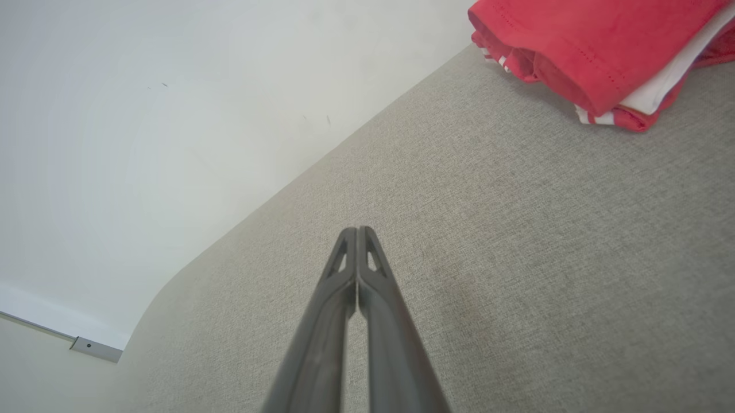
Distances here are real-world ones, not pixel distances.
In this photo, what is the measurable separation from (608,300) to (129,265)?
39.34 inches

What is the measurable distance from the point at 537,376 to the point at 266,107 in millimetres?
579

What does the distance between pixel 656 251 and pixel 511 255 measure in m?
0.06

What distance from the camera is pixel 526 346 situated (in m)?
0.13

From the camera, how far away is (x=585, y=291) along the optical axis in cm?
12.6

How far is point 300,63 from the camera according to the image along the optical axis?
19.45 inches

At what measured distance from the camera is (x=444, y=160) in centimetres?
22.8

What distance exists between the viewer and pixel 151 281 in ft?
2.65

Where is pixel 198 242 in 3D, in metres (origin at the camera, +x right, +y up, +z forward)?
(-0.440, -0.037, 0.733)

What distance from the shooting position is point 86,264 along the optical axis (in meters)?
0.74

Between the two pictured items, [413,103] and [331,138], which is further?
[331,138]

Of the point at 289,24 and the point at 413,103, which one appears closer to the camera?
the point at 413,103

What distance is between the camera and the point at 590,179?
0.490 ft

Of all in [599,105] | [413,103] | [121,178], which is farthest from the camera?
[121,178]

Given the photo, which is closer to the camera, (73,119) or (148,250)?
(73,119)

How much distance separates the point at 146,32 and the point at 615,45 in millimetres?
624

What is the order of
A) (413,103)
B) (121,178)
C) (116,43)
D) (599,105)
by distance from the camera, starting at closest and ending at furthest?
(599,105)
(413,103)
(116,43)
(121,178)

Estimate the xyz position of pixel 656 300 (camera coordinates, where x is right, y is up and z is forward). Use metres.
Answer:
(0.118, -0.029, 0.109)

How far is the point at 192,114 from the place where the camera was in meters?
0.54

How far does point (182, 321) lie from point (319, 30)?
0.50 meters

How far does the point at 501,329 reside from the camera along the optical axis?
0.14 metres

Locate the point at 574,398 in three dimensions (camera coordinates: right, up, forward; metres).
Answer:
(0.084, -0.069, 0.110)

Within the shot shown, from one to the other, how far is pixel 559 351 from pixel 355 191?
21.0 centimetres
